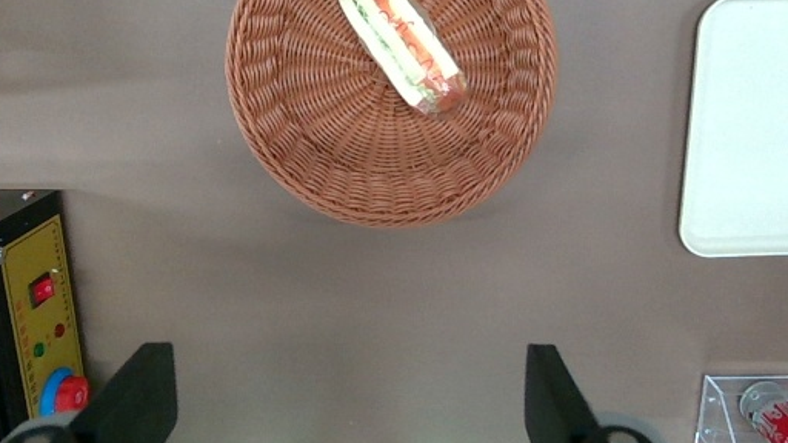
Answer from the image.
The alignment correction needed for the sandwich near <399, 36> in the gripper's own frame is 0.014 metres right and 0.099 metres up.
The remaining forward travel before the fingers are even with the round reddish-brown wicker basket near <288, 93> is 0.430 metres.
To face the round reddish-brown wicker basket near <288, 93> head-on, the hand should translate 0.093 metres left and 0.049 metres up.
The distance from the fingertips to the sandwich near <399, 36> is 0.349 metres.
